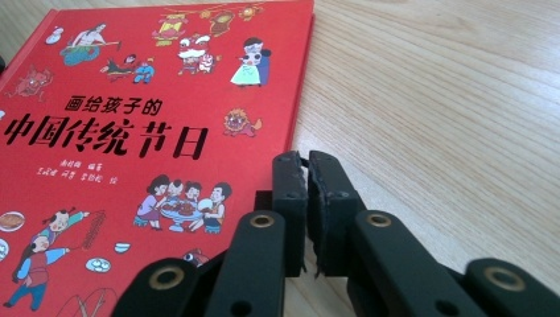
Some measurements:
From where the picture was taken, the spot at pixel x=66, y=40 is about 17.1 cm away.
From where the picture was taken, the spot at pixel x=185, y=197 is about 10.9 cm away.
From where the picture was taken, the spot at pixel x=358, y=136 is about 12.2 cm away.
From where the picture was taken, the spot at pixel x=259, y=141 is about 11.6 cm away.
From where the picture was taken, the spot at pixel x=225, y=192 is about 10.8 cm away.
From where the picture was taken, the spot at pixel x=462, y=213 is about 10.1 cm away.
